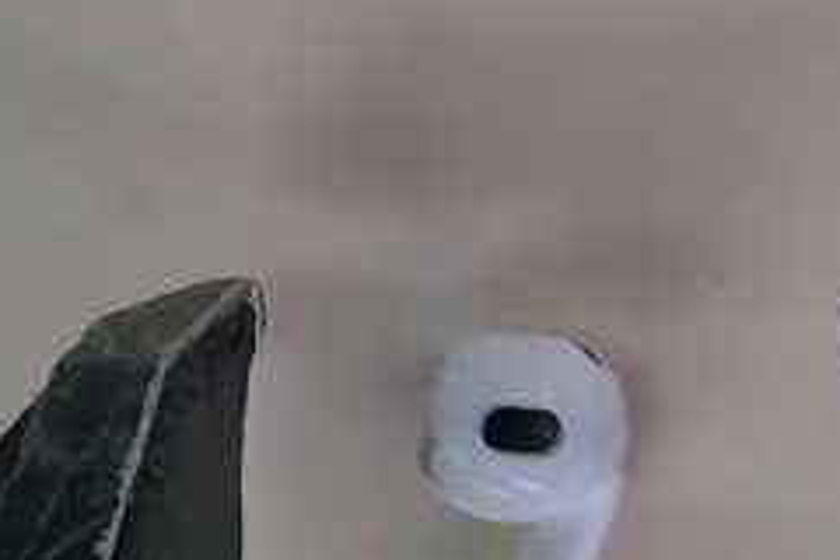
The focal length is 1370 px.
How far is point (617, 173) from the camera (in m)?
0.10
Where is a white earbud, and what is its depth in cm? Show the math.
Position in the image: (523, 414)
Edge pixels: (440, 492), (613, 514)
Size in the image = √((613 − 440)² + (514 − 492)²) = 174 px
Physical size ≈ 1.4 cm
Distance from the camera = focal length × physical size / size in the image = 1370 × 1.4 / 174 = 11.0 cm
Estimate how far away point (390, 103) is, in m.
0.10
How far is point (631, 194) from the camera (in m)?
0.10
